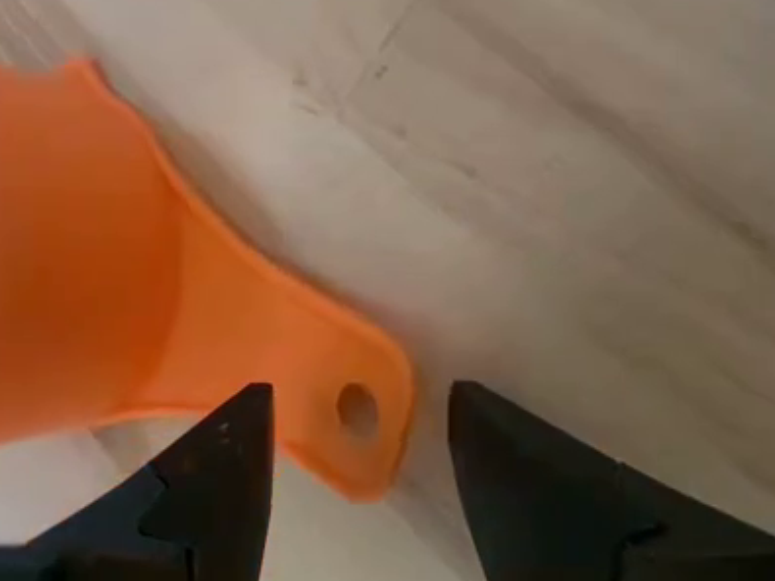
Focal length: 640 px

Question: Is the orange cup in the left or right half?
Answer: left

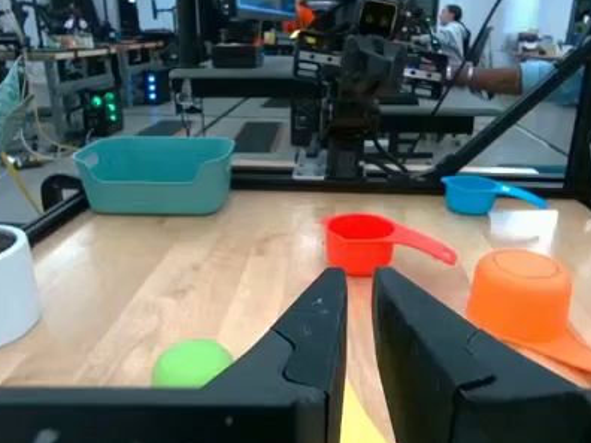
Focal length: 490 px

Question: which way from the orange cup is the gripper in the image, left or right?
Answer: left

